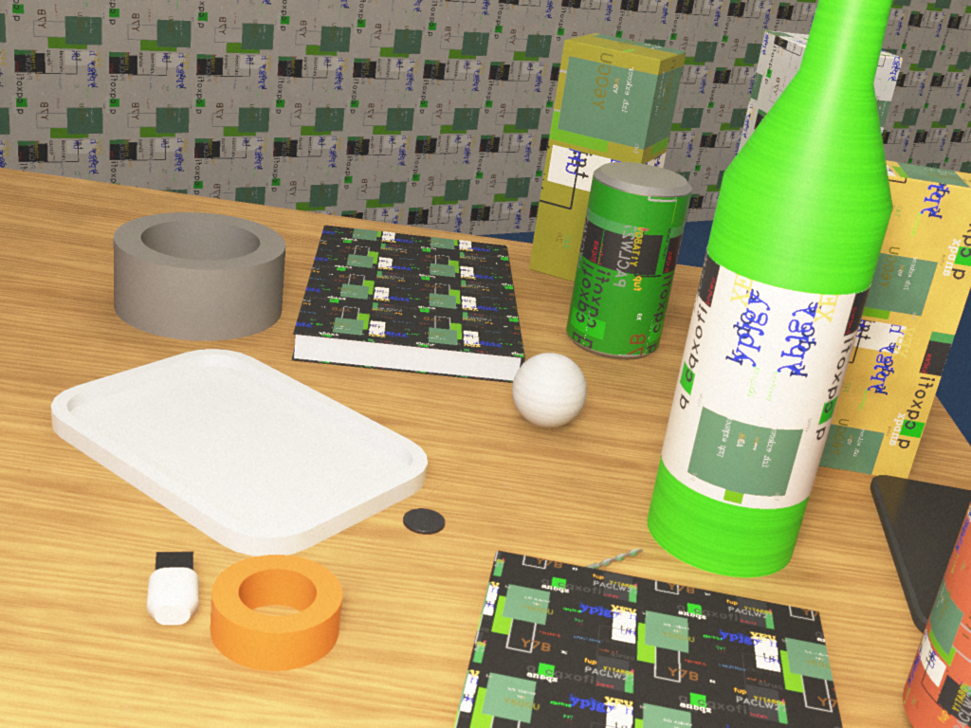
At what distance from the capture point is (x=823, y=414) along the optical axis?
538 millimetres

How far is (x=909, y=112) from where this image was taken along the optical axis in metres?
4.838

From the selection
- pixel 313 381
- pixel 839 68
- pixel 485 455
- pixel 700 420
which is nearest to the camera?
pixel 839 68

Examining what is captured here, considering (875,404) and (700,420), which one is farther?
(875,404)

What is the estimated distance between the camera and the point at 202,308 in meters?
0.720

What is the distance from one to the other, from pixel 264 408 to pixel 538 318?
25.2 centimetres

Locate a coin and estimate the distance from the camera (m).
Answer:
(424,521), 0.570 m

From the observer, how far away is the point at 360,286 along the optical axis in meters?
0.796

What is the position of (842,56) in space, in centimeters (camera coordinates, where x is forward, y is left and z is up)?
(48.3, -14.9, 12.9)

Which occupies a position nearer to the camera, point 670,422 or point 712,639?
point 712,639

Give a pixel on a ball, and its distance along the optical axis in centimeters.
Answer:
(549, 390), 65.7 centimeters

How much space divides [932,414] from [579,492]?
294 mm

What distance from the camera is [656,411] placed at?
722 millimetres

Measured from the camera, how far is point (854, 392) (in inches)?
26.04

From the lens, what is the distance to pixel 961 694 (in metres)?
0.447

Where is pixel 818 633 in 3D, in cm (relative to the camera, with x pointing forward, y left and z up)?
(51.1, -14.8, -11.9)

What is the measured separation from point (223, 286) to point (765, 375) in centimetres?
35.4

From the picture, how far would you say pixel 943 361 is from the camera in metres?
0.648

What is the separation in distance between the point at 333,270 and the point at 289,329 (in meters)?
0.073
